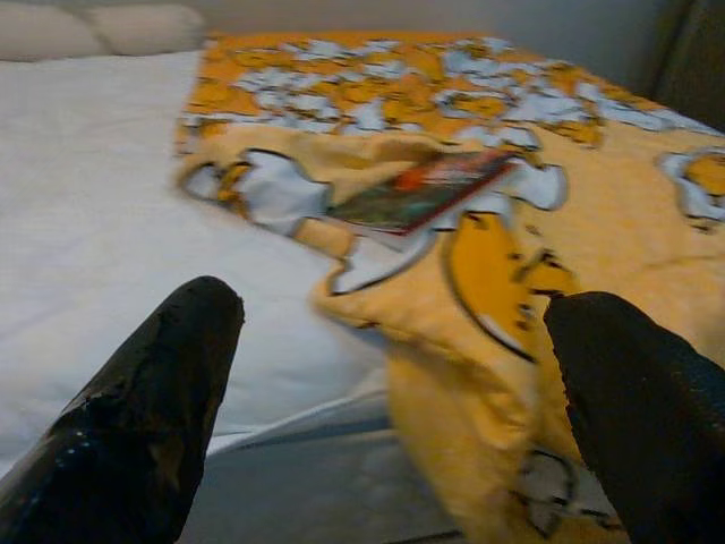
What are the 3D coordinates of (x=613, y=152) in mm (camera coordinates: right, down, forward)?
(367, -177, 674)

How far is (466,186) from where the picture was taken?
1.569ft

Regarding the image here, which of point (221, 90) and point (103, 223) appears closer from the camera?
point (103, 223)

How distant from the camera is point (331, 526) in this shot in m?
0.500

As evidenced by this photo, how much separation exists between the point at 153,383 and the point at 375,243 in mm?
393

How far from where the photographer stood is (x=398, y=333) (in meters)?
0.374

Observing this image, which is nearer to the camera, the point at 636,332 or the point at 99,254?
the point at 636,332

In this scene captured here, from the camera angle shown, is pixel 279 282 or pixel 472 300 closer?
pixel 472 300

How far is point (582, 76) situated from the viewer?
0.989 meters

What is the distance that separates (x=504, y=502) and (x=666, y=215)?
15.49 inches

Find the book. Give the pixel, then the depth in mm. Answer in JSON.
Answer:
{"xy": [418, 194], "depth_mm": 495}

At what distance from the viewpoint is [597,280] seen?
459mm

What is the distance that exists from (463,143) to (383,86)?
39.2 cm

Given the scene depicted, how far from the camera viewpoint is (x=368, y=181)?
566 millimetres

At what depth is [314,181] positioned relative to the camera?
540mm

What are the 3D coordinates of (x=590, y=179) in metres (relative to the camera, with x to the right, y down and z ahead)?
(0.300, -0.123, 0.607)

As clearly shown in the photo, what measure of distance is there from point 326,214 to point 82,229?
11.28 inches

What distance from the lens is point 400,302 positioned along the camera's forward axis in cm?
38.3
